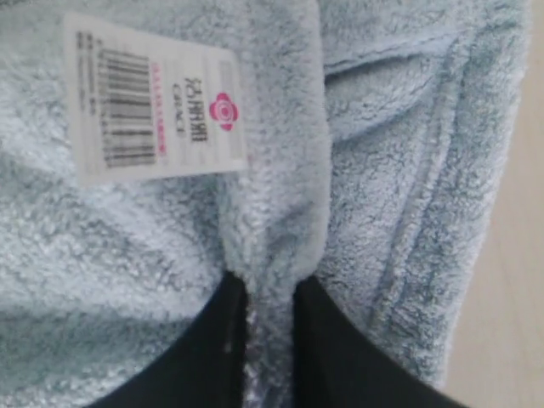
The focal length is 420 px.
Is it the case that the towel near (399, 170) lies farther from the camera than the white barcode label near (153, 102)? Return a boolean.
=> True
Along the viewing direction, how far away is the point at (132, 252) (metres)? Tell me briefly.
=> In camera coordinates, the point at (132, 252) has a depth of 0.115 m.
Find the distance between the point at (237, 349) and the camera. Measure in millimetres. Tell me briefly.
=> The distance from the camera to the point at (237, 349) is 86 mm.
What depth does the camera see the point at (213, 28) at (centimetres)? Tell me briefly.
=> The point at (213, 28) sits 11.6 cm from the camera.
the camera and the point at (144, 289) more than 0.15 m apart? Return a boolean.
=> False
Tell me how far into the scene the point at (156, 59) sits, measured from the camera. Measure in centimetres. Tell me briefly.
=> Seen from the camera, the point at (156, 59) lies at a depth of 10.0 cm.
